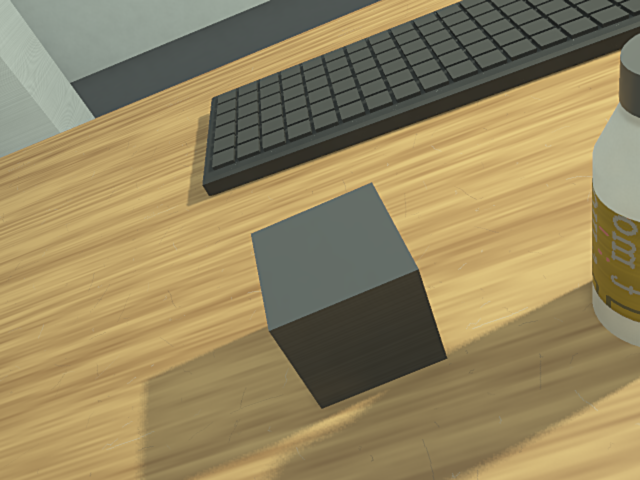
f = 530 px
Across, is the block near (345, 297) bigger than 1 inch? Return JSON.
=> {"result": true}
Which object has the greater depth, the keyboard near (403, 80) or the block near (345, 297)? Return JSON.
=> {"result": "keyboard"}
